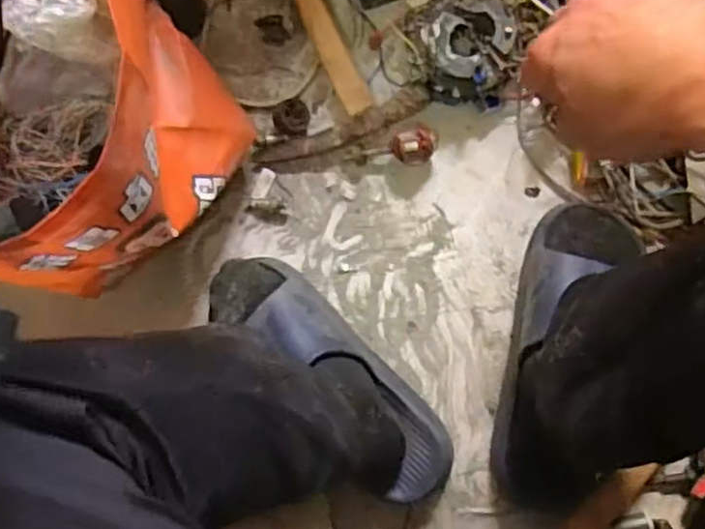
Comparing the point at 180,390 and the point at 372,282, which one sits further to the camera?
the point at 372,282

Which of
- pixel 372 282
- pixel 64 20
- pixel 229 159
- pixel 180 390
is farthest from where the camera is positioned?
pixel 372 282

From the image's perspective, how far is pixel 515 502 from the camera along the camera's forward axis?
676 millimetres

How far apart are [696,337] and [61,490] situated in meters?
0.352

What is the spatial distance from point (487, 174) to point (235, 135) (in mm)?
242

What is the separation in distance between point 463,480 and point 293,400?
24.9cm

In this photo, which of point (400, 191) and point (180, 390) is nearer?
point (180, 390)

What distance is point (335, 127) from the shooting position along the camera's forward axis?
70.6 centimetres

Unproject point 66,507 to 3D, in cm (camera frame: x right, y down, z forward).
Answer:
(-12.3, 10.4, 32.4)

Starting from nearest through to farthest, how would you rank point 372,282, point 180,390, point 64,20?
point 180,390 < point 64,20 < point 372,282

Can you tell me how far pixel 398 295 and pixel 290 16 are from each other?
0.935 ft

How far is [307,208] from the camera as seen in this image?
2.335 feet

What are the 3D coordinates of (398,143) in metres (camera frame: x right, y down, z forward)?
(0.044, -0.112, 0.671)

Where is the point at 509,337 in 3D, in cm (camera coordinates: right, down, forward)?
(14.8, 6.8, 68.4)

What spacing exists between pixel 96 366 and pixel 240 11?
0.391 m

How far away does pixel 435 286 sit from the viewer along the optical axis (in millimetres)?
704

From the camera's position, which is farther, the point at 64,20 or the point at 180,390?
the point at 64,20

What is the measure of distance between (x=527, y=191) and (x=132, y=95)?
0.372m

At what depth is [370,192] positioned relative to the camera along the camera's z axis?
71.1cm

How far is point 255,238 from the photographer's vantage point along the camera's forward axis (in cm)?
71.6

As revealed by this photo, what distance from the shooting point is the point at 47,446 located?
12.68 inches

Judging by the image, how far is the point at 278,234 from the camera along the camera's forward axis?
2.346 ft

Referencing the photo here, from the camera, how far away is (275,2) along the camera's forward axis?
2.246ft
